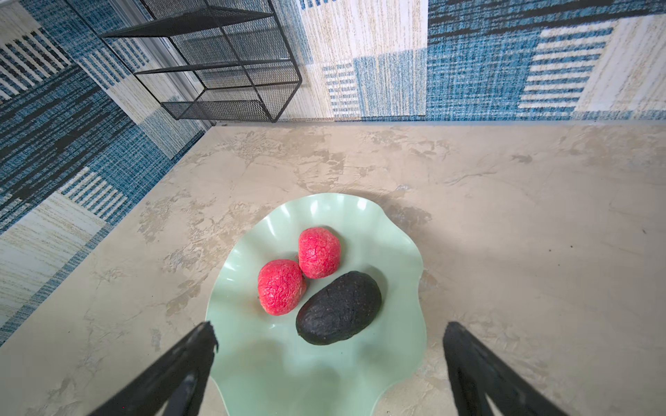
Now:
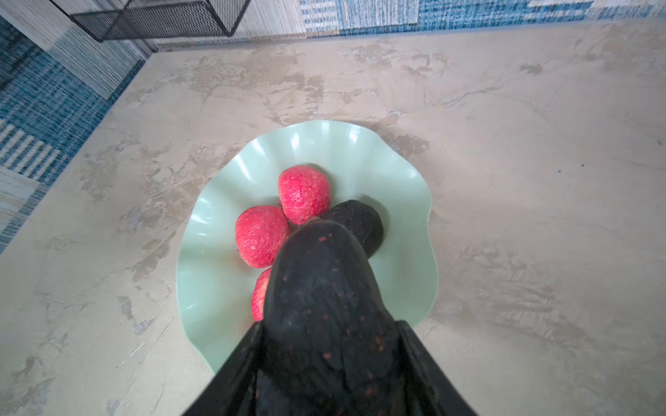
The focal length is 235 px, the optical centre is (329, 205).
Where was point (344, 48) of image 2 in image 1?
[363, 132]
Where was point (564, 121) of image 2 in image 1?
[553, 205]
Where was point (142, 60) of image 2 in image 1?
[202, 131]
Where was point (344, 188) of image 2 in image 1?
[353, 250]
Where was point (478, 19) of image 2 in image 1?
[477, 115]
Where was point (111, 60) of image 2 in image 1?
[180, 130]
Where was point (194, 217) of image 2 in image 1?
[226, 265]
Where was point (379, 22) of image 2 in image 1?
[393, 113]
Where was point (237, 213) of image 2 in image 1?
[261, 264]
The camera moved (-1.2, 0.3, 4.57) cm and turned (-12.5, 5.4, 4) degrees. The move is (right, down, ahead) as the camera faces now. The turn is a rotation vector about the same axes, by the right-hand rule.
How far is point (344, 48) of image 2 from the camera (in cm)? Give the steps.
Same point in image 1: (363, 132)
Lens distortion: small, but non-square pixels can throw off triangulation
Depth by eye ≈ 38.3 cm
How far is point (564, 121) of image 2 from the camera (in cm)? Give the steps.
Same point in image 1: (553, 205)
Lens distortion: small
Corrected for the turn = (553, 205) rotated by (12.5, -5.4, -4) degrees = (518, 141)
Parallax in x = 518 − 564 = -46 px
Pixels from centre = 518 − 329 = 189 px
Depth = (focal length × move right − pixels from centre × move ahead) ÷ parallax = (235 × (-1.2) − 189 × 4.57) ÷ (-46) = (-282 − 863.73) ÷ (-46) = -1145.73 ÷ (-46) = 24.9 cm
